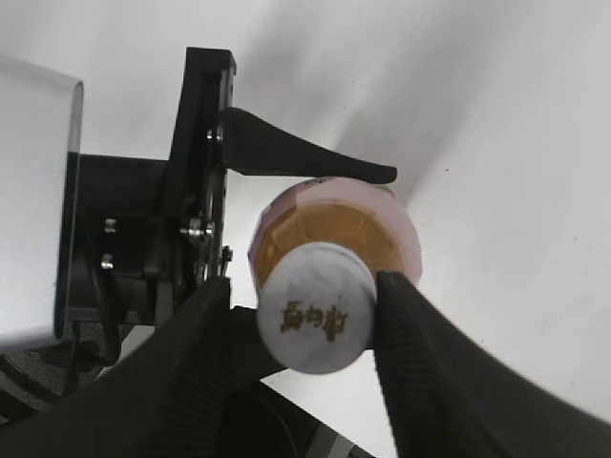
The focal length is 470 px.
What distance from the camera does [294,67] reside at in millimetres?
318

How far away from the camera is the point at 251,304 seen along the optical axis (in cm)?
35.1

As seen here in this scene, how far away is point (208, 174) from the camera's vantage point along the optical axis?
0.181 meters

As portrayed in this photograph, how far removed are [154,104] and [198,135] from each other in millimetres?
181

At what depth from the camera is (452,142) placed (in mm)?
309

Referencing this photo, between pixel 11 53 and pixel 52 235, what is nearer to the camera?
pixel 52 235

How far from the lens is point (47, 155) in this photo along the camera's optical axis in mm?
110

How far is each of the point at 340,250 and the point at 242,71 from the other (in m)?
0.239

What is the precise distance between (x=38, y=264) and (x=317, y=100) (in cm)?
23.7

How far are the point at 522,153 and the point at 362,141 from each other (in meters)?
0.103

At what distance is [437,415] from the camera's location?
7.1 cm

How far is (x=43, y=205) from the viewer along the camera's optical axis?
110mm

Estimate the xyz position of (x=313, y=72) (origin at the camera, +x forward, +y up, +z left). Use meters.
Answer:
(0.316, 0.094, -0.004)

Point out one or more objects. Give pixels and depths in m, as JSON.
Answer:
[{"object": "cap", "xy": [316, 322], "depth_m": 0.109}]

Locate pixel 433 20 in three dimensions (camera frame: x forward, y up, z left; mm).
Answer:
(299, 121, -80)

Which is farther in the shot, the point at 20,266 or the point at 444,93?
the point at 444,93

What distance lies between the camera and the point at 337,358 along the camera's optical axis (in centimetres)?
11.0

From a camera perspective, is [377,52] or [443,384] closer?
[443,384]
